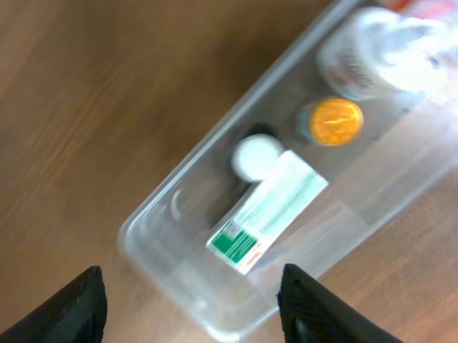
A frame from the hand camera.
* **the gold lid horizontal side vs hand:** Right.
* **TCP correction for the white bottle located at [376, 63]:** Right 11.6 cm / up 4.9 cm.
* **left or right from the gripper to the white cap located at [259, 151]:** Right.
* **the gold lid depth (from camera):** 25.0 cm.
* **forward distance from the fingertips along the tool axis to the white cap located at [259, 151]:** 12.1 cm.
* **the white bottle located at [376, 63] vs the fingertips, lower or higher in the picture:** Higher.
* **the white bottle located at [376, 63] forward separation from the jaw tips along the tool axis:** 13.7 cm.
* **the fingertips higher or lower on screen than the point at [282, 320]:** Higher.
